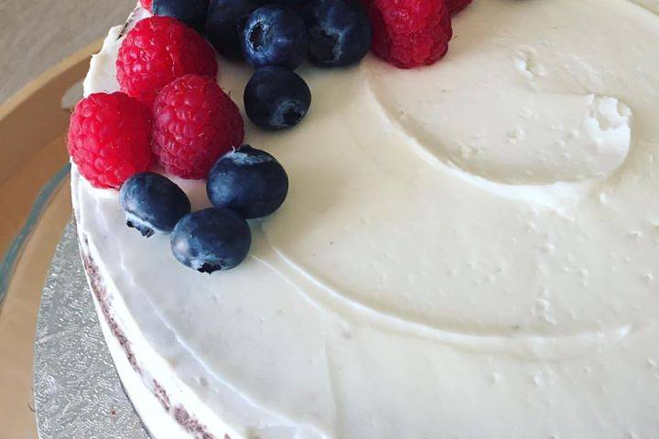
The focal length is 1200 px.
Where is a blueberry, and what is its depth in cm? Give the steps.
Location: (248, 183)
Opposite edges: (208, 179), (287, 187)
Apparent size = √((287 - 208)² + (187 - 179)²) = 79 px
True size ≈ 1.6 cm
Distance from the camera = focal length · true size / apparent size = 1200 · 1.6 / 79 = 24.3 cm
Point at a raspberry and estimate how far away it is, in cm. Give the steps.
Location: (194, 125)
Opposite edges: (185, 177), (204, 77)
Apparent size = √((204 - 185)² + (177 - 77)²) = 102 px
True size ≈ 2.1 cm
Distance from the camera = focal length · true size / apparent size = 1200 · 2.1 / 102 = 24.7 cm
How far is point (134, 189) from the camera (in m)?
0.234
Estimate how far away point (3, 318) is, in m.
0.316
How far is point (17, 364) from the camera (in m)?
0.308
